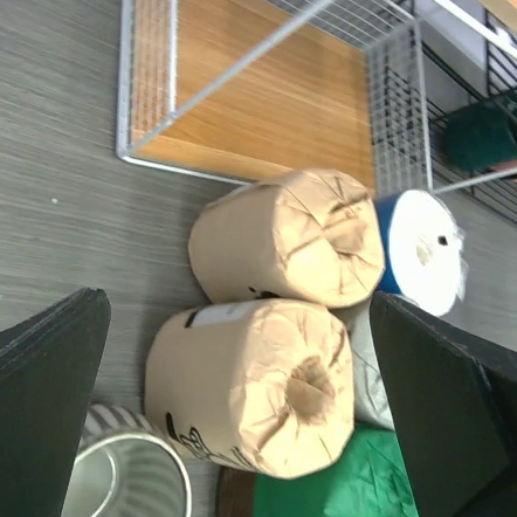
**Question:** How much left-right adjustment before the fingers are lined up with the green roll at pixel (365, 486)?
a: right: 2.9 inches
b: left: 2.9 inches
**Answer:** a

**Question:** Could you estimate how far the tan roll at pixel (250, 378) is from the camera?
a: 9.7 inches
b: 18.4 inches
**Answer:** a

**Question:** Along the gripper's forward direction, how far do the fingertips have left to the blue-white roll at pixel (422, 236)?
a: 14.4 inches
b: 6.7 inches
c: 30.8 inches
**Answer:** b

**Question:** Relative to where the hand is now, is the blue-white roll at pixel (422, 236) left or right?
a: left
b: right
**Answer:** b

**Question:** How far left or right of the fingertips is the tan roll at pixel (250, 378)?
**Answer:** Right: 0.2 inches

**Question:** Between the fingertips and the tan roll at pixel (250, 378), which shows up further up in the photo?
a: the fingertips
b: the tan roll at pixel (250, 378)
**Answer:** a

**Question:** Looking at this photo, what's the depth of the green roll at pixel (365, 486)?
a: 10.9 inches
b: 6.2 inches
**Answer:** a

